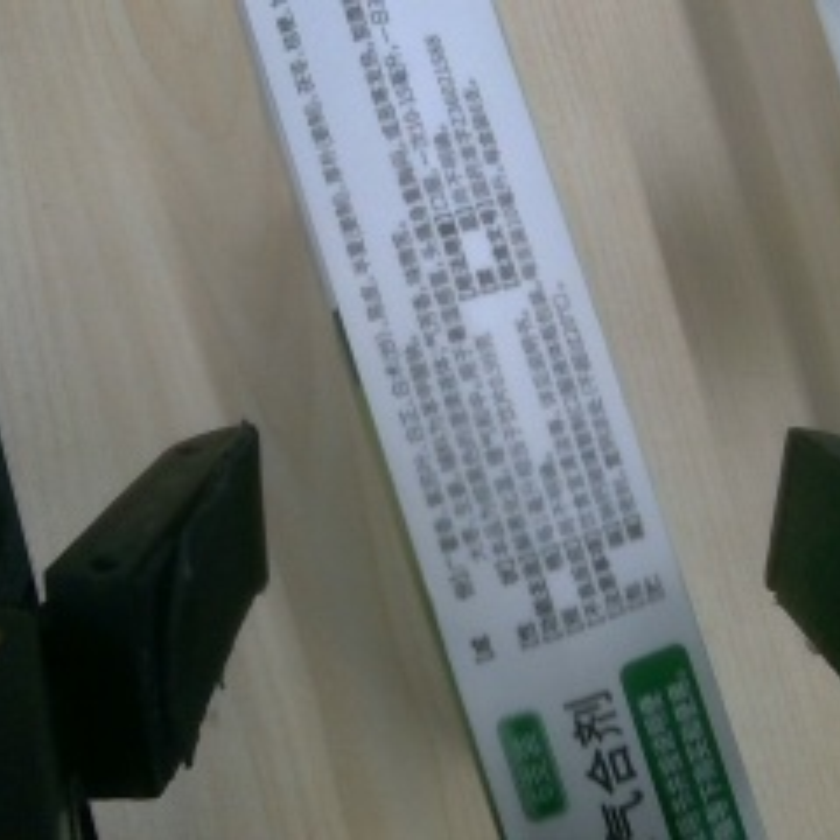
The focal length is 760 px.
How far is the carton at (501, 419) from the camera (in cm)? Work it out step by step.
True span ≈ 2.5 cm
Edge pixels: (387, 457), (617, 382)
Apparent span = sqrt((617 - 387)^2 + (457 - 382)^2) = 242 px
Depth = focal length * true span / apparent span = 760 * 2.5 / 242 = 7.9 cm
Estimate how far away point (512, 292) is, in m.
0.080
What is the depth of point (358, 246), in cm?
7.9
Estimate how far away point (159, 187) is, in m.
0.171
